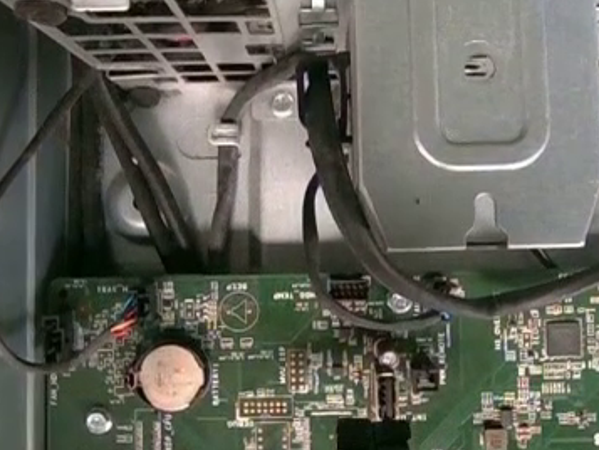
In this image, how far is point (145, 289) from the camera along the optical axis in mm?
202

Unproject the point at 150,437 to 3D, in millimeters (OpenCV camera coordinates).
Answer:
(-46, 66, 212)

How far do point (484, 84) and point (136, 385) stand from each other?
0.137 meters

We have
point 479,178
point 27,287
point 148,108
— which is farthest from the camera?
point 148,108

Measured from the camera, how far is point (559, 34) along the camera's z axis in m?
0.128

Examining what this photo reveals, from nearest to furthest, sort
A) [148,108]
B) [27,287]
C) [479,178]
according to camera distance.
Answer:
[479,178] < [27,287] < [148,108]

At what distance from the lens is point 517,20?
0.128 meters

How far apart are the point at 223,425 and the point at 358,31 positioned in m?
0.134

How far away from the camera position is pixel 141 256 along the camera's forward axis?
0.754ft

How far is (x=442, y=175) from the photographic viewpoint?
0.421 feet

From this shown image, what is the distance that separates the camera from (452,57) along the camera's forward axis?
128mm

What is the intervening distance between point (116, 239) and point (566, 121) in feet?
0.509

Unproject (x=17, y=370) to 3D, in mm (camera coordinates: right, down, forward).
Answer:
(-82, 42, 200)

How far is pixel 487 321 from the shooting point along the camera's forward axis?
20.9cm

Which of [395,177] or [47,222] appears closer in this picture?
[395,177]

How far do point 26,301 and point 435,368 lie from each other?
0.412 ft

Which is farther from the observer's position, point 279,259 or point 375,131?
point 279,259

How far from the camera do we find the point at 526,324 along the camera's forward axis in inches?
8.21

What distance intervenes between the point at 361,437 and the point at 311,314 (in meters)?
0.071

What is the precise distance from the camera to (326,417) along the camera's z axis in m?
0.211

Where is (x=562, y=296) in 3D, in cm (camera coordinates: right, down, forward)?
(8.0, 2.2, 20.0)

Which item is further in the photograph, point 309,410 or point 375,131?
point 309,410

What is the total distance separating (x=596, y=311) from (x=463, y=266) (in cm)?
4.4
